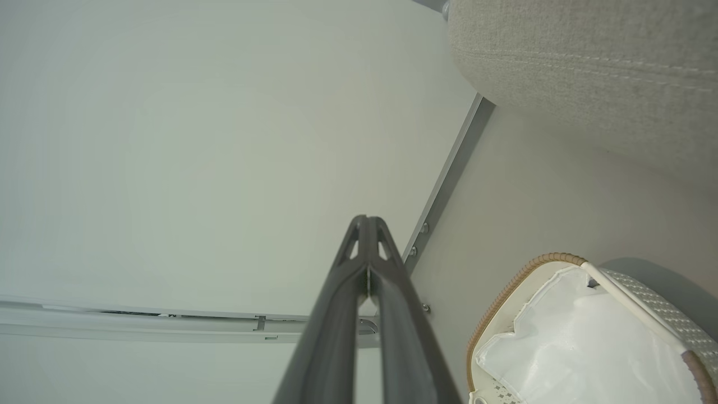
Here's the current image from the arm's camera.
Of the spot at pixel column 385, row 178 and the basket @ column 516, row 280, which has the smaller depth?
The basket @ column 516, row 280, by the look of it.
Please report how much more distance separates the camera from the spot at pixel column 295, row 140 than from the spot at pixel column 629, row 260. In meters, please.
0.308m more distance.
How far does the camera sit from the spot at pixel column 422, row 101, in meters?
0.654m.
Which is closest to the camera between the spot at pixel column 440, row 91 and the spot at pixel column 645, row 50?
The spot at pixel column 645, row 50 sits closer.
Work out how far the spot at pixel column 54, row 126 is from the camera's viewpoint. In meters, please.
It's roughly 0.555m from the lens.
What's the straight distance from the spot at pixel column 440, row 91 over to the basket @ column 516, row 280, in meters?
Just about 0.469m.
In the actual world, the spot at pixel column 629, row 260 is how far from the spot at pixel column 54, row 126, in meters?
~1.053m
